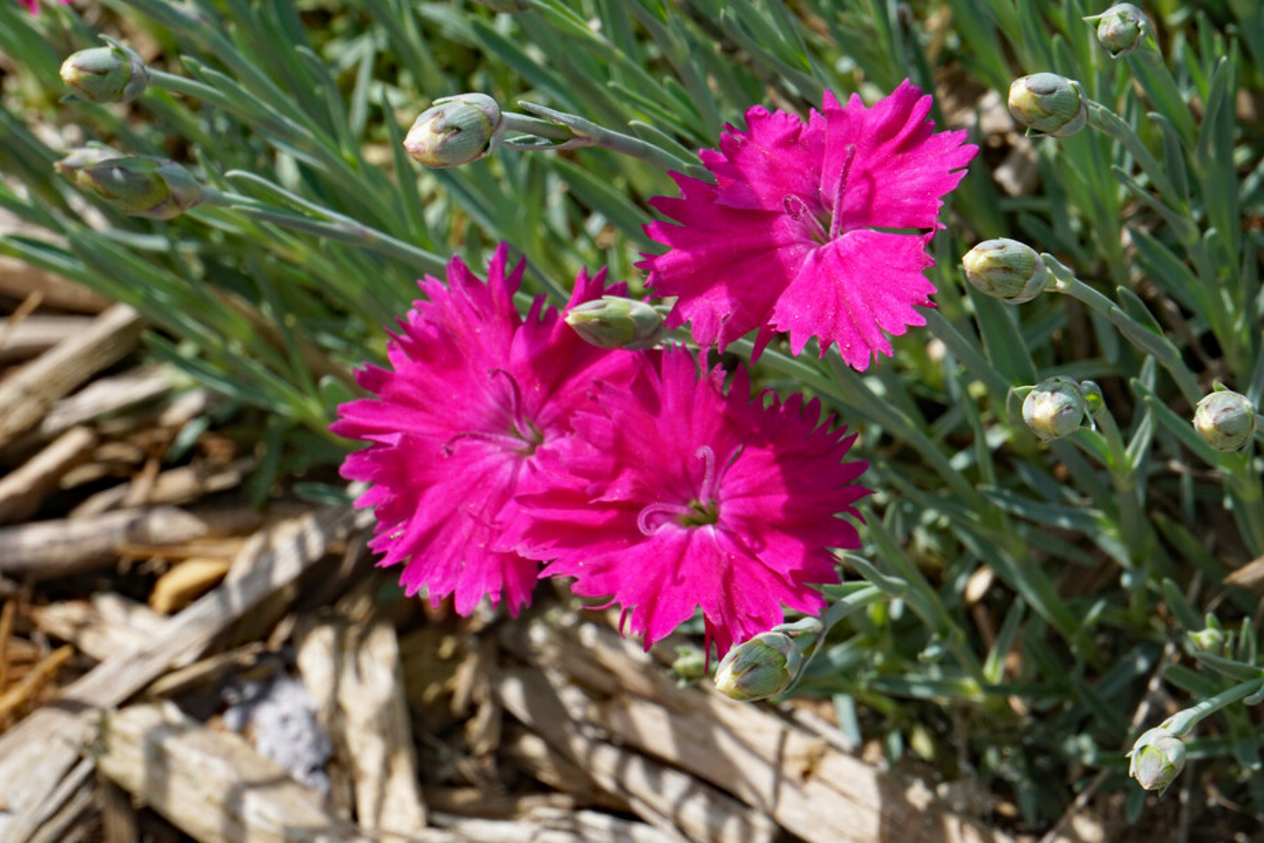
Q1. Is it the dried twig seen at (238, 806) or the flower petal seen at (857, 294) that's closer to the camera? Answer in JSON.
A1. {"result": "flower petal"}

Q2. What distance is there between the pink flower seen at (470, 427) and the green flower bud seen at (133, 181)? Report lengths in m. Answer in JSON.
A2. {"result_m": 0.042}

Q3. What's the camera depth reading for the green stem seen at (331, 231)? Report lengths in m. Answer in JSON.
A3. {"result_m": 0.203}

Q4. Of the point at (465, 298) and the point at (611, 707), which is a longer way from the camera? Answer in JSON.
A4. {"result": "point at (611, 707)"}

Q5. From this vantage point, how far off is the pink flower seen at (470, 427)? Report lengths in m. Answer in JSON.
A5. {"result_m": 0.201}

